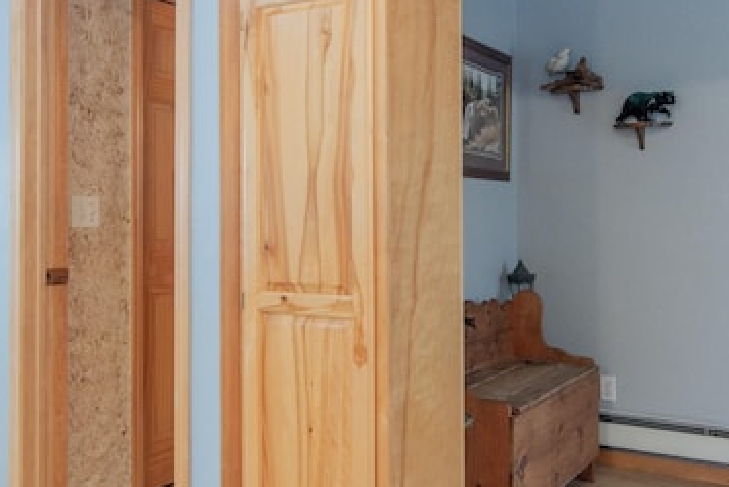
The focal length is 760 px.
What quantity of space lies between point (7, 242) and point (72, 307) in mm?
345

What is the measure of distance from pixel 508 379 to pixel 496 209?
91 cm

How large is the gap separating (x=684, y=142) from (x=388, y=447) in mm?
2286

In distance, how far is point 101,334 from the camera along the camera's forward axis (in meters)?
2.96

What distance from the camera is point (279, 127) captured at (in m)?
1.96

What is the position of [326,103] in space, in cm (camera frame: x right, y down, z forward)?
(-9, -35, 188)

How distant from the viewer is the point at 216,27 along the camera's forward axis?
205 centimetres

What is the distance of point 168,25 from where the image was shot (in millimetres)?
3235

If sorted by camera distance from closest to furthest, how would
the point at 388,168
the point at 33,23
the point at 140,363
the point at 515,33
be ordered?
the point at 388,168 → the point at 33,23 → the point at 140,363 → the point at 515,33

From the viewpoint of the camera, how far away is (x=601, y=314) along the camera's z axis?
11.9ft

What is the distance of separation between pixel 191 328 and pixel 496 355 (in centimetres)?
164

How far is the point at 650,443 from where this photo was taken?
3.49 meters

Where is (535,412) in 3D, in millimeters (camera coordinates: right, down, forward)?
(616, 602, 2746)

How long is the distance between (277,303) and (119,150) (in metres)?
1.35

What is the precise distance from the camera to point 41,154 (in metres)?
2.62

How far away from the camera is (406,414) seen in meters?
1.93

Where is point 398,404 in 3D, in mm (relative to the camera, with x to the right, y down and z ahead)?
(85, 392, 1895)

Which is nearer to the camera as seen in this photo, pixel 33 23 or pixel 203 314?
pixel 203 314

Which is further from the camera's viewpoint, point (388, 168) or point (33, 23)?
point (33, 23)

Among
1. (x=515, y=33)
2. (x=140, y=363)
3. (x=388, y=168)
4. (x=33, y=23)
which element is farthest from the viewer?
(x=515, y=33)

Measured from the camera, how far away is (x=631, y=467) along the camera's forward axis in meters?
3.54

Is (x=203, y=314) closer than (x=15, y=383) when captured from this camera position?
Yes

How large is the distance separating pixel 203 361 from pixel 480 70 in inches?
77.3
